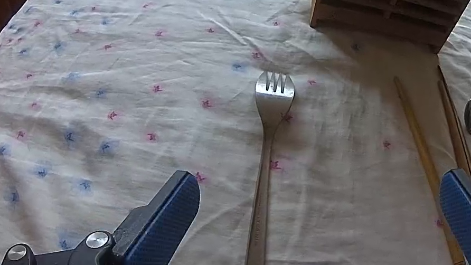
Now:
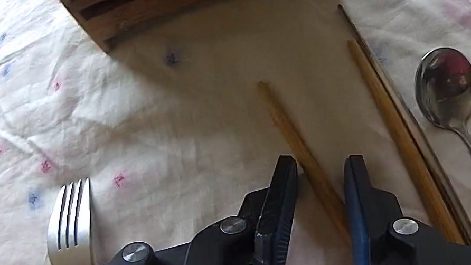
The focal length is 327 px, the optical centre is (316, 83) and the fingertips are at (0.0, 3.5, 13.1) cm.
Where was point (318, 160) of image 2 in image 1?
[416, 119]
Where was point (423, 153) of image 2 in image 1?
[461, 138]
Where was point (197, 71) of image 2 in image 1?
[367, 57]
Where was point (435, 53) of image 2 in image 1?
out of view
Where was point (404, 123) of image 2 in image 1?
[456, 123]
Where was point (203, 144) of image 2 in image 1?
[363, 88]
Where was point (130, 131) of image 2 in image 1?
[325, 65]
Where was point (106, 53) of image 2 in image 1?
[312, 26]
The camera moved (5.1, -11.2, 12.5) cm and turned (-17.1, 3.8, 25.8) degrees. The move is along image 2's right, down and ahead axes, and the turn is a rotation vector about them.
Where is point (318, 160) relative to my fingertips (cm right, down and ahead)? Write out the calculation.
Same point in image 1: (416, 119)
Lens distortion: small
With the camera's turn undone = (416, 119) rotated by (17.1, -3.8, -25.8) degrees = (380, -19)
Parallax in y = -19 - 160 = -179 px
Pixels from centre = -19 - 83 = -102 px
Depth = (focal length × move down - pixels from centre × move ahead) / parallax = (327 × (-11.2) - (-102) × 12.5) / (-179) = (-3662.4 - (-1275)) / (-179) = -2387.4 / (-179) = 13.3 cm
Right of the camera = (x - centre x) × depth / focal length = (318 - 316) × 13.3 / 327 = 0.1 cm
Down from the camera = (y - centre y) × depth / focal length = (160 - 83) × 13.3 / 327 = 3.1 cm
Offset = (right, down, depth) - fingertips = (0.1, 3.1, 13.3) - (0.0, 3.5, 13.1) = (0.1, -0.4, 0.2) cm
Is that point where the fingertips would close? yes
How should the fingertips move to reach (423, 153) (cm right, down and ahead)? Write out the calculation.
Same point in image 1: (461, 138)
Lens distortion: noticeable, but triangulation still works here
With the camera's turn undone = (461, 138) rotated by (17.1, -3.8, -25.8) degrees = (427, -21)
Parallax in y = -21 - 153 = -174 px
Pixels from centre = -21 - 83 = -104 px
Depth = (focal length × move down - pixels from centre × move ahead) / parallax = (327 × (-11.2) - (-104) × 12.5) / (-174) = (-3662.4 - (-1300)) / (-174) = -2362.4 / (-174) = 13.6 cm
Right of the camera ≈ 4.7 cm
Down from the camera ≈ 3.1 cm
Offset = (right, down, depth) - fingertips = (4.7, 3.1, 13.6) - (0.0, 3.5, 13.1) = (4.7, -0.4, 0.5) cm
Is that point where the fingertips would close? maybe
